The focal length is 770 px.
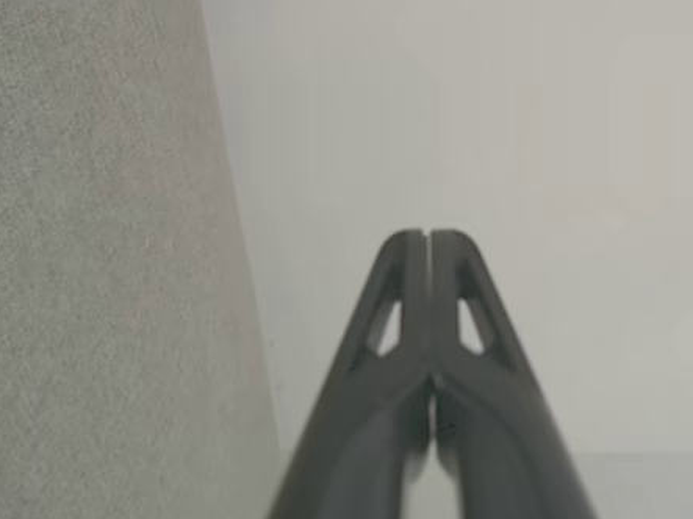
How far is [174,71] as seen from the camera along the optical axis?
0.35 m

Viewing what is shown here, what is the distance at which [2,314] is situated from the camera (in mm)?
236

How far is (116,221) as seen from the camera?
295mm

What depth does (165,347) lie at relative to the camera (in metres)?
0.34

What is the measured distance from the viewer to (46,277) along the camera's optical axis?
0.26 meters

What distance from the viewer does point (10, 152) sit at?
0.23m

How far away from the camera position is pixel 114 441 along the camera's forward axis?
0.998 feet

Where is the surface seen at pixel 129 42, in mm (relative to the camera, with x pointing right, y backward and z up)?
(-84, -302, 84)

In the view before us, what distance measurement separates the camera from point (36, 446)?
0.845 ft

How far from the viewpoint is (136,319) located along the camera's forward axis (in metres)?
0.31
